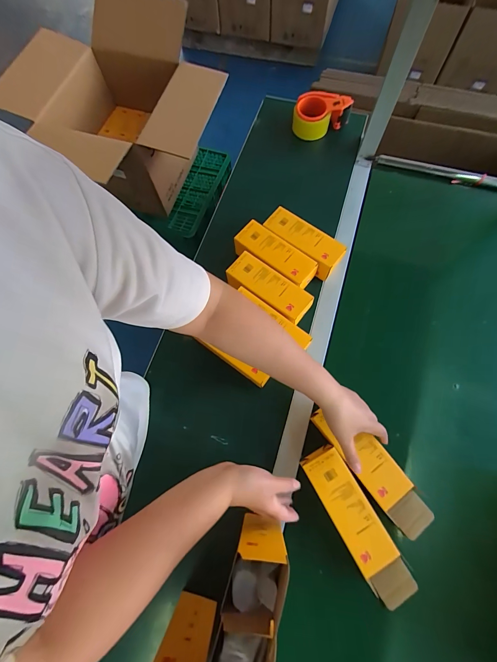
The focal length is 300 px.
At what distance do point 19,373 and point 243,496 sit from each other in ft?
1.030

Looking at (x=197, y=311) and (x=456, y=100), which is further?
(x=456, y=100)

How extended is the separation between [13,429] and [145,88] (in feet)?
4.319

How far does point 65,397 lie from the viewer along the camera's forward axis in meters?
0.205

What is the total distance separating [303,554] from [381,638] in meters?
0.196

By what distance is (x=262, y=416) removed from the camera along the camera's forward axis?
557 mm

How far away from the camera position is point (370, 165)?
0.768 metres

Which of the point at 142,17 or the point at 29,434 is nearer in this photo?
the point at 29,434

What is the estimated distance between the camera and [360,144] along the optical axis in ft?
2.548

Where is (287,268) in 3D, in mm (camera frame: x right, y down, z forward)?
(80, -129, 606)

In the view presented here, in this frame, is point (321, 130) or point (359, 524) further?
point (321, 130)

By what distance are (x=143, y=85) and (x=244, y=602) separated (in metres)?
1.453

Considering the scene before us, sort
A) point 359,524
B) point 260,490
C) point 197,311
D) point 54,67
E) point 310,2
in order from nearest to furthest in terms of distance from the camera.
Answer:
point 197,311 → point 260,490 → point 359,524 → point 54,67 → point 310,2

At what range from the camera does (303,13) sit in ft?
5.751

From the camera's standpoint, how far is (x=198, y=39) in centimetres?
209.1

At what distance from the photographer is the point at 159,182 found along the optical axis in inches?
43.24

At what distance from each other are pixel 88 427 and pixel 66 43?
1.464 metres

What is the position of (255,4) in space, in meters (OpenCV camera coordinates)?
(0.040, -1.852, 1.678)

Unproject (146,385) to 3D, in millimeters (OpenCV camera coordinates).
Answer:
(-202, 107, 583)

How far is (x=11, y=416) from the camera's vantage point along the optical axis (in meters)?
0.182

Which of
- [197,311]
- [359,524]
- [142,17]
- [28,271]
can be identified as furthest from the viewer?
[142,17]

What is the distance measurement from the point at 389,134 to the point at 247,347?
1.074 metres

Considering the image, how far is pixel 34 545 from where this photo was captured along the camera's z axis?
0.580ft
